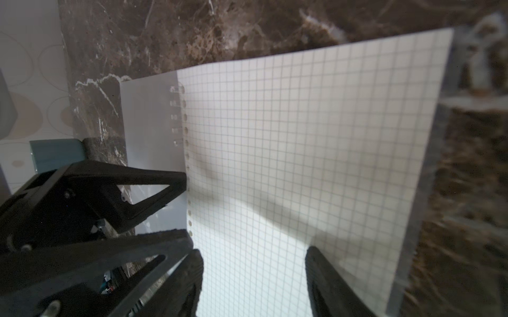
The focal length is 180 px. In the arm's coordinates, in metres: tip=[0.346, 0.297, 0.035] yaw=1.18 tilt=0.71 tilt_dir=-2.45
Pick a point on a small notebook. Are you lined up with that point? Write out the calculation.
Small notebook: at (300, 141)
Spot straight below the gripper: (273, 239)
Gap right in the image: about 0.015 m
Gap up in the image: about 0.058 m
Image right, in the arm's axes = (cos(yaw), sin(yaw)) = (cos(1.18), sin(1.18)) = (0.381, 0.925)
Image up, in the arm's axes = (-sin(yaw), cos(yaw)) = (-0.925, 0.381)
Move = gap right * image right + gap up * image up = 0.015 * (0.381, 0.925) + 0.058 * (-0.925, 0.381) = (-0.048, 0.036) m
Target = tip + move = (0.346, 0.297) + (-0.048, 0.036) = (0.298, 0.333) m
Length of the move = sqrt((-0.048)^2 + 0.036^2) = 0.060 m
Lined up (within 0.02 m)? 0.060 >= 0.02, so no
